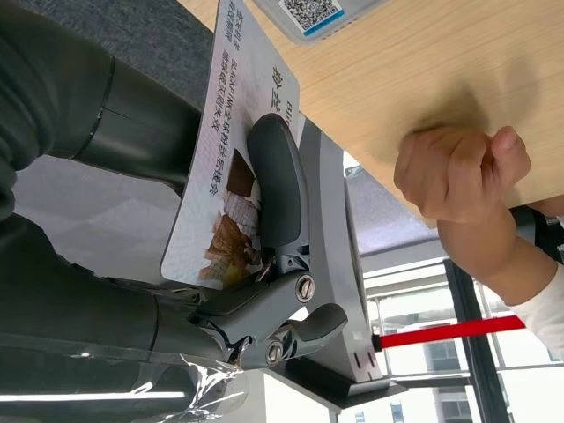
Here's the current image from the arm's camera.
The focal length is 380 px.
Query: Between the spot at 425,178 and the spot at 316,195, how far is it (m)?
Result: It's about 1.010m.
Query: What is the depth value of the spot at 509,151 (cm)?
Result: I'd estimate 27.0cm.
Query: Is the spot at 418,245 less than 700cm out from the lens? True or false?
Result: True
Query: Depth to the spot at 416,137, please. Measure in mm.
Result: 327mm.
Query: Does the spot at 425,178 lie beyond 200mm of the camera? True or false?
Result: True
